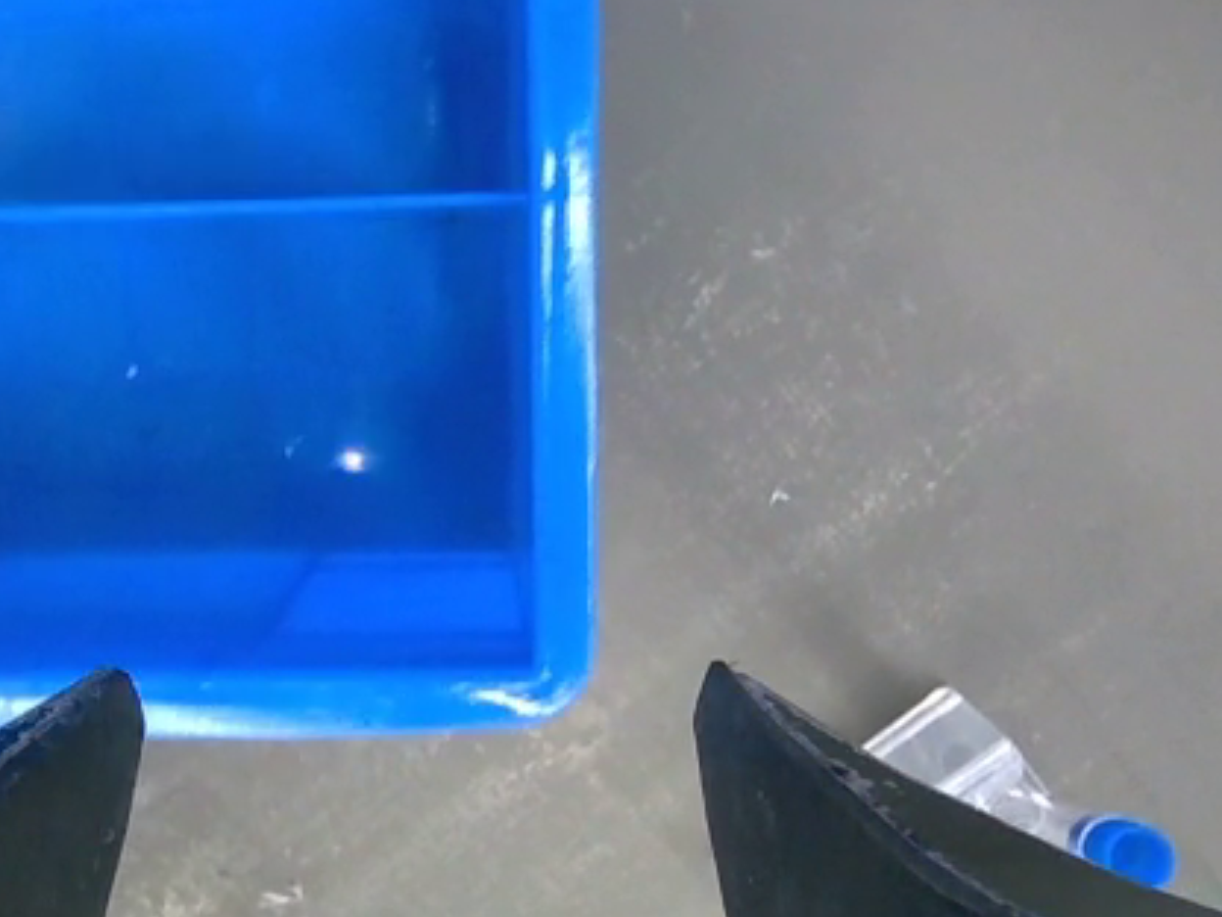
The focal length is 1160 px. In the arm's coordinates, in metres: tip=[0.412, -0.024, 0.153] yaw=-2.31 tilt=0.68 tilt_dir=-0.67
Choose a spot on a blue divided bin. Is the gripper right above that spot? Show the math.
Blue divided bin: at (168, 104)
Going straight down, the gripper lands at: (451, 515)
Gap right in the picture ≈ -0.065 m
Gap up in the picture ≈ 0.094 m
Picture right, in the arm's axes = (cos(yaw), sin(yaw)) = (cos(-2.31), sin(-2.31)) = (-0.674, -0.739)
Picture up, in the arm's axes = (-sin(yaw), cos(yaw)) = (0.739, -0.674)
Move = gap right * picture right + gap up * picture up = -0.065 * (-0.674, -0.739) + 0.094 * (0.739, -0.674) = (0.113, -0.015) m
New position = tip + move = (0.412, -0.024) + (0.113, -0.015) = (0.525, -0.039) m
Length of the move = sqrt(0.113^2 + (-0.015)^2) = 0.114 m
Lined up (within 0.02 m)? 0.114 >= 0.02, so no
